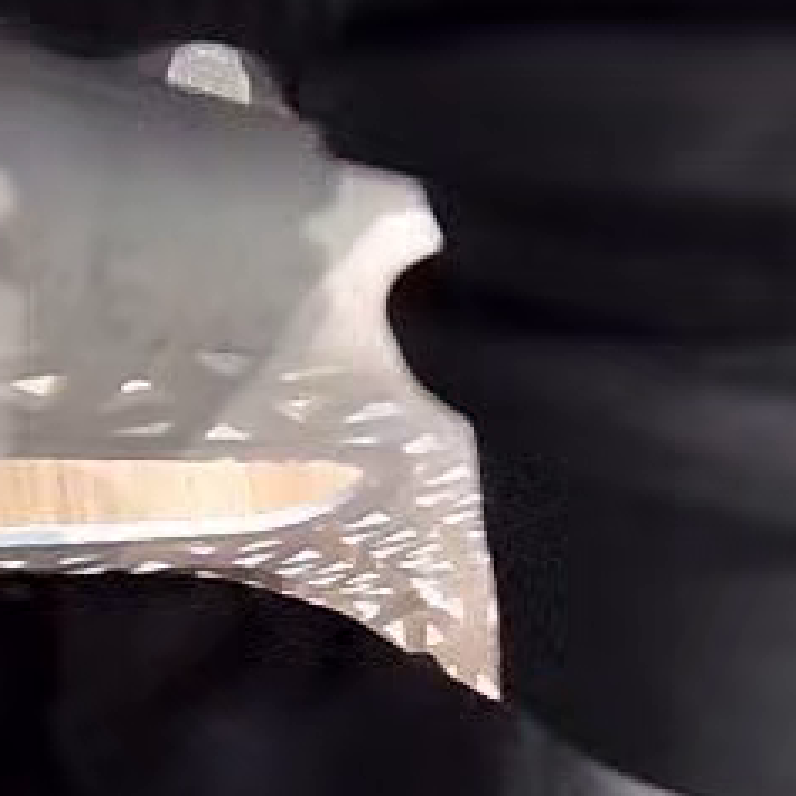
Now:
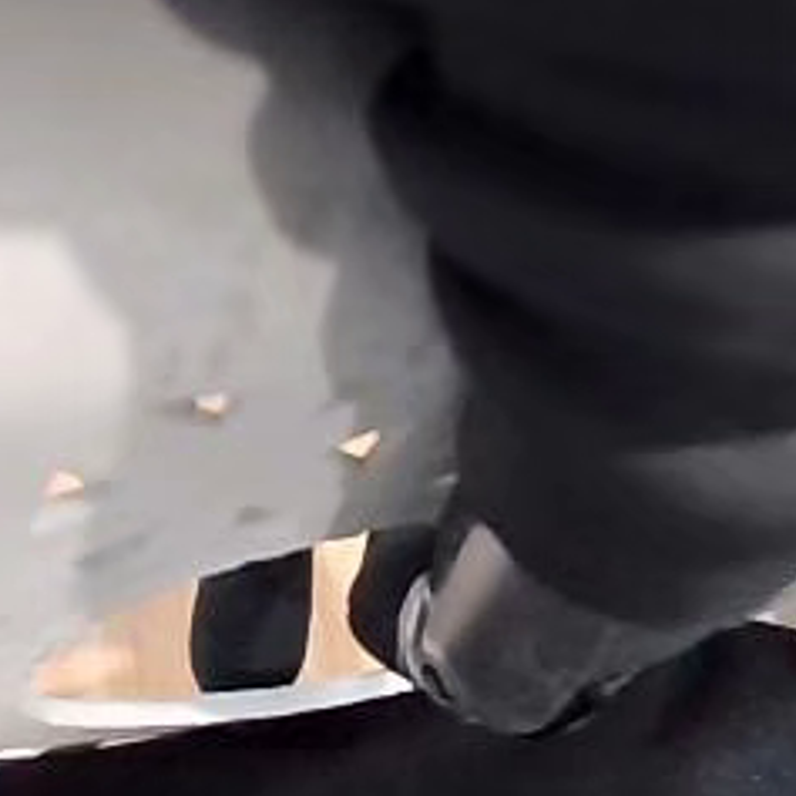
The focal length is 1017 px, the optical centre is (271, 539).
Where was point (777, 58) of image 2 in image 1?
on the gripper
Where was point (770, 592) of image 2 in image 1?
on the gripper
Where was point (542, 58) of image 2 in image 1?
on the gripper
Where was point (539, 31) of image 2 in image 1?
on the gripper
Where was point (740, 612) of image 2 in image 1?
on the gripper
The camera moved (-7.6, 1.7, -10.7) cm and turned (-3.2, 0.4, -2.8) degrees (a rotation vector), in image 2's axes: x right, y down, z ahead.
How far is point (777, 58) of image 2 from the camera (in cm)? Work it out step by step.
Match in image 1: it moves with the camera, so can't triangulate
Depth ≈ 4.2 cm
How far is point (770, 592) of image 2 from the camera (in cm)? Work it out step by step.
Match in image 1: it moves with the camera, so can't triangulate
Depth ≈ 7.8 cm
